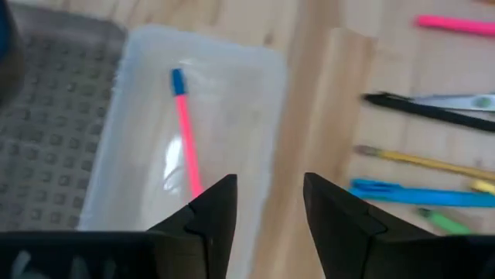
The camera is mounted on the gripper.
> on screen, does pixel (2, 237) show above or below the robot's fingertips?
below
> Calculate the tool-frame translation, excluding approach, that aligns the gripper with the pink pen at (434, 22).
0.171 m right, then 0.083 m up
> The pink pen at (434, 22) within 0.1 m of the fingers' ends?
no
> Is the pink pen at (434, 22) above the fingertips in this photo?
yes
